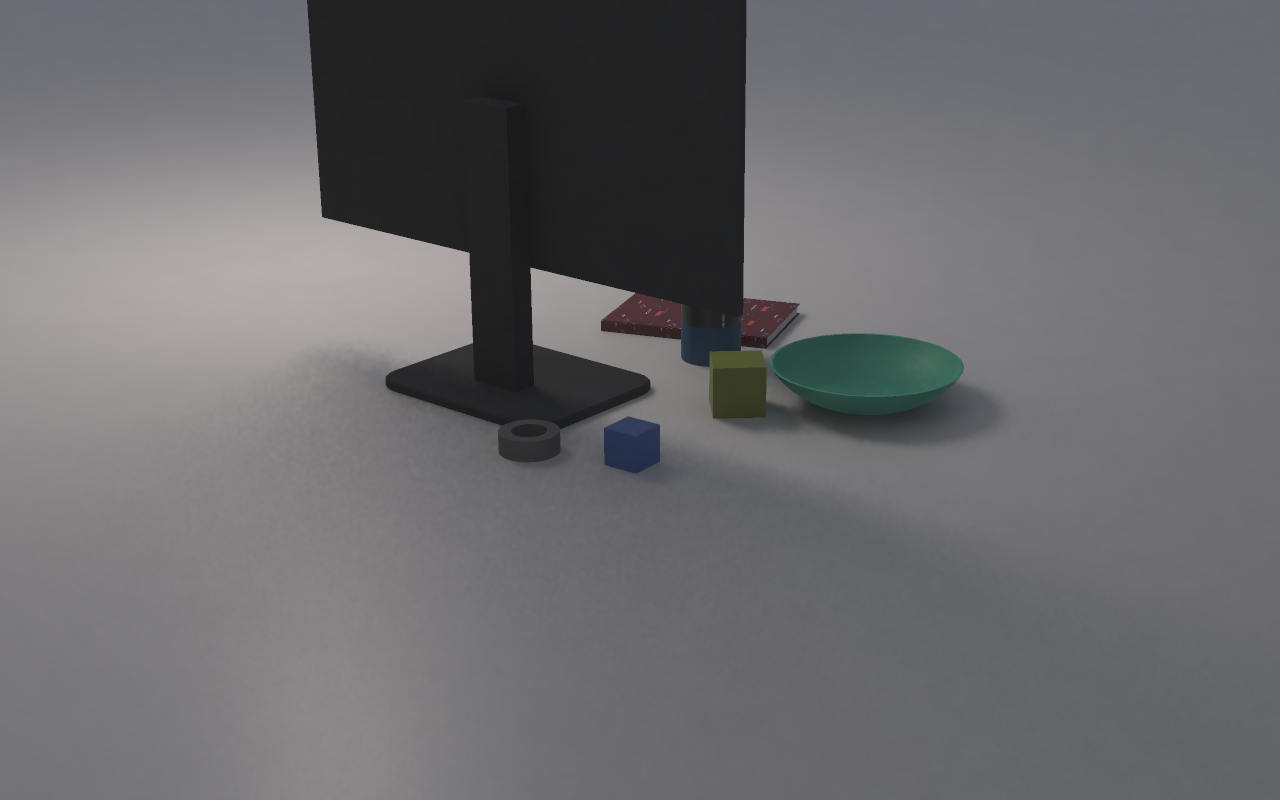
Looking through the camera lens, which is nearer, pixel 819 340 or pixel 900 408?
pixel 900 408

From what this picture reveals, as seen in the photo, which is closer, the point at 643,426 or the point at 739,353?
the point at 643,426

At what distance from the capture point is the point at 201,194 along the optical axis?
2.540 meters

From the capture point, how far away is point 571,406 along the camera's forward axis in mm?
1729

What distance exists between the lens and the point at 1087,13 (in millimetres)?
3955

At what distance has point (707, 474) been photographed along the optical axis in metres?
1.599

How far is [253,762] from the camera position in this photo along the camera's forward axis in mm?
1168

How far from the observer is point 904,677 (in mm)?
1263

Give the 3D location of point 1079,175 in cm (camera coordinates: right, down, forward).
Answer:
(61.0, -31.1, 260.0)

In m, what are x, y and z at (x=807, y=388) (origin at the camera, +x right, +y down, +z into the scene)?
(0.151, -0.010, 1.694)

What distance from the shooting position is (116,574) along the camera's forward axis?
1.424m

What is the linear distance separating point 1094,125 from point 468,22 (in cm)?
147.5

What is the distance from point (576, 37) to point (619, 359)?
375 mm

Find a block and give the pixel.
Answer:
[632, 444]

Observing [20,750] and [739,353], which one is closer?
[20,750]

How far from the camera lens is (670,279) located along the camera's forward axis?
5.368 feet

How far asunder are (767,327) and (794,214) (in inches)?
19.97

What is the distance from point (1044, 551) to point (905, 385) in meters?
0.372
